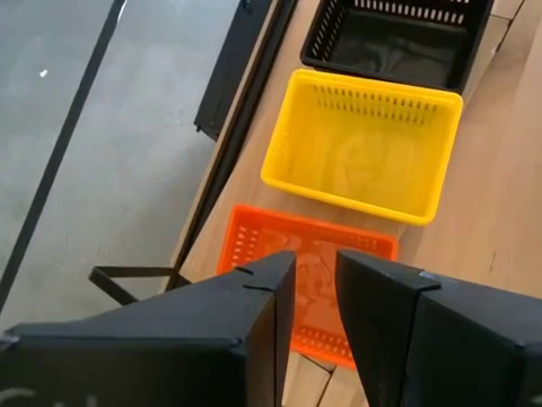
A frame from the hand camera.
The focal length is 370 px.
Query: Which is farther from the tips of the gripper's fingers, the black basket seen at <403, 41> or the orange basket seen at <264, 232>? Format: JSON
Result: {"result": "black basket"}
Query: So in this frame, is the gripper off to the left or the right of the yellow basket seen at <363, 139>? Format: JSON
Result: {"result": "left"}
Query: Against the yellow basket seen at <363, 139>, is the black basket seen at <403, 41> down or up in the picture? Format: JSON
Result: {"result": "up"}
